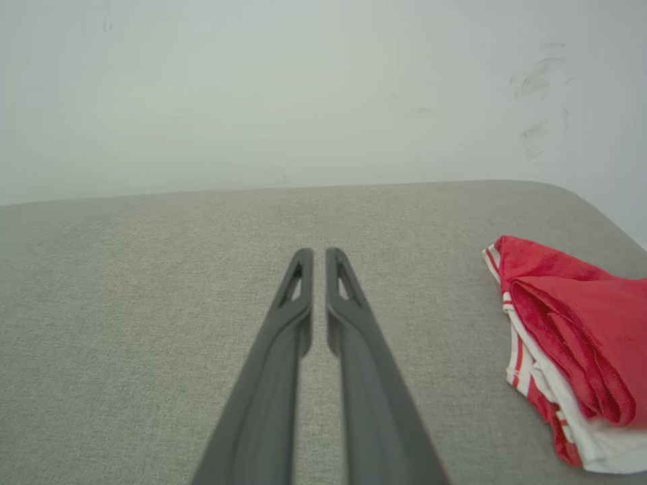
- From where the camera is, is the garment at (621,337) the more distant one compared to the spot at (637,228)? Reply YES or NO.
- NO
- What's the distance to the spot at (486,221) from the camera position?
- It's 40.2 centimetres away.
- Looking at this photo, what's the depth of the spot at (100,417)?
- Roughly 23.4 centimetres.
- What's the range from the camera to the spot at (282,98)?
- Somewhere near 60.6 centimetres.
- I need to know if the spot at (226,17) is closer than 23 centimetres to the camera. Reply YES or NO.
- NO
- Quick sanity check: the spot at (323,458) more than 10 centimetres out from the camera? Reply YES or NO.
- YES
